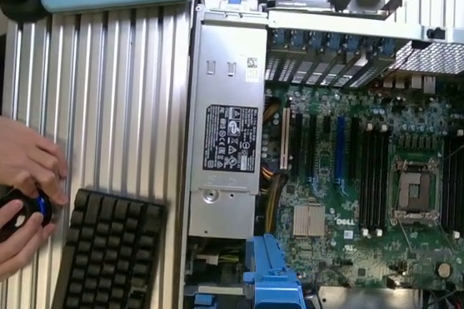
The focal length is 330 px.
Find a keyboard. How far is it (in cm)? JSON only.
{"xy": [105, 282], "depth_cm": 44.1}
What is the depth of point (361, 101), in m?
0.480
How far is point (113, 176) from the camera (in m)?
0.480
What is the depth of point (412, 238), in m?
0.479
